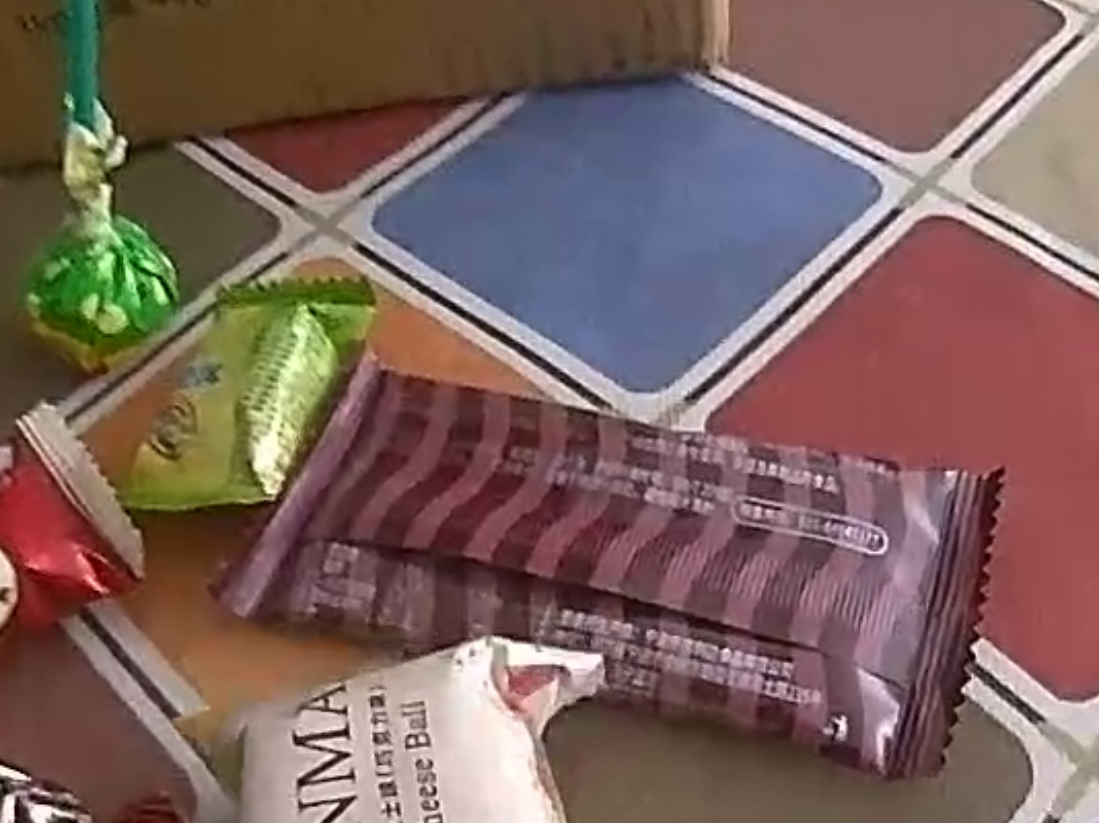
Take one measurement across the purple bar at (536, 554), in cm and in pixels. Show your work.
True size ~ 9.5 cm
Edges: (277, 509), (978, 632)
Size in pixels = sqrt((978 - 277)**2 + (632 - 509)**2) = 712 px
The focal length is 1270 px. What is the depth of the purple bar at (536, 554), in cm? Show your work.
Depth = focal length * true size / size in pixels = 1270 * 9.5 / 712 = 16.9 cm
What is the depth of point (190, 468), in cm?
17.8
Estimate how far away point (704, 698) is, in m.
0.15
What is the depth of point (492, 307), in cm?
20.1
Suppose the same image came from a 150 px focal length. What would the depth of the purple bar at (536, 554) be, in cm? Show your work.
Depth = focal length * true size / size in pixels = 150 * 9.5 / 712 = 2.0 cm
